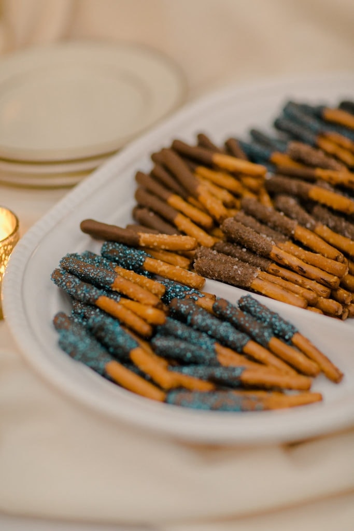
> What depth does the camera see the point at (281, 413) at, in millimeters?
about 508 millimeters
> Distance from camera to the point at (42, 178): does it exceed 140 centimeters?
no
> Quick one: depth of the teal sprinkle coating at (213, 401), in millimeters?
about 520 millimeters
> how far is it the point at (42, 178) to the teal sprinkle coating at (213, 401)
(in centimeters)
about 35.0 centimeters
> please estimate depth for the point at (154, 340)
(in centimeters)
about 56.1 centimeters
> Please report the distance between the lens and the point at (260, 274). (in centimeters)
about 61.8 centimeters
